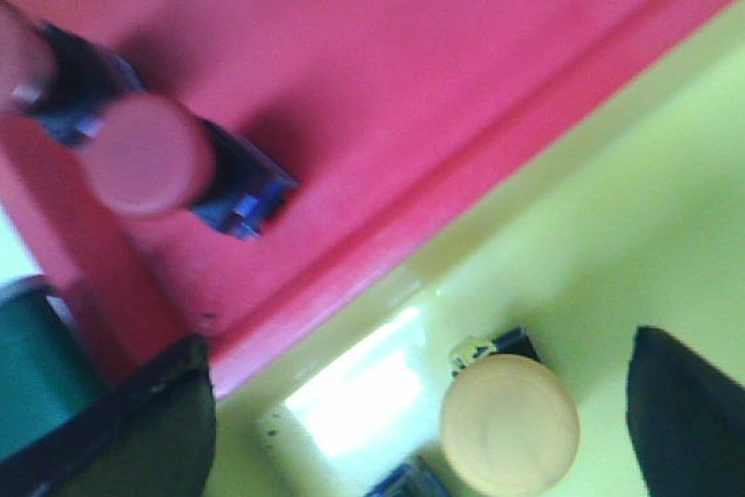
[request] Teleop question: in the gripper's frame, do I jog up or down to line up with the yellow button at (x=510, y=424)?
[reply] down
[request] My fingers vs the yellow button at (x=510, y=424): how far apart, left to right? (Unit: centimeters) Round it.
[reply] 2 centimeters right
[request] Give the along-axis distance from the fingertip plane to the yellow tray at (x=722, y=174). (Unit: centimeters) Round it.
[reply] 14 centimeters
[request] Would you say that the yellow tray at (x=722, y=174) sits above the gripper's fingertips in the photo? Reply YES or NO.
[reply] YES
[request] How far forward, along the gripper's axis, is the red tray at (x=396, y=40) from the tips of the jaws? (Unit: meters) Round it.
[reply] 0.18 meters
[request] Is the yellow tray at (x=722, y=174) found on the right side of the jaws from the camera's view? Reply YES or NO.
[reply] YES
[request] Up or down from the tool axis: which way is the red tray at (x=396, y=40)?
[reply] up
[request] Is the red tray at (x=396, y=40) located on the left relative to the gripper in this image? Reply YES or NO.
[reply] YES
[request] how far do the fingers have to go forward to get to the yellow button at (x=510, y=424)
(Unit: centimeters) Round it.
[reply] 5 centimeters
